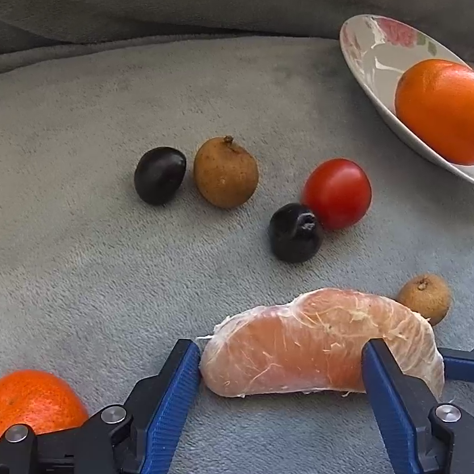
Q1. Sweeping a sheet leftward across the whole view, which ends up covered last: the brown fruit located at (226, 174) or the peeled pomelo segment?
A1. the brown fruit

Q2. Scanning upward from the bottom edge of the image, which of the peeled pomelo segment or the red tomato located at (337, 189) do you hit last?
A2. the red tomato

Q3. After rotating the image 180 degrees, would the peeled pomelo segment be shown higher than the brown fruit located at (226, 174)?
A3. yes

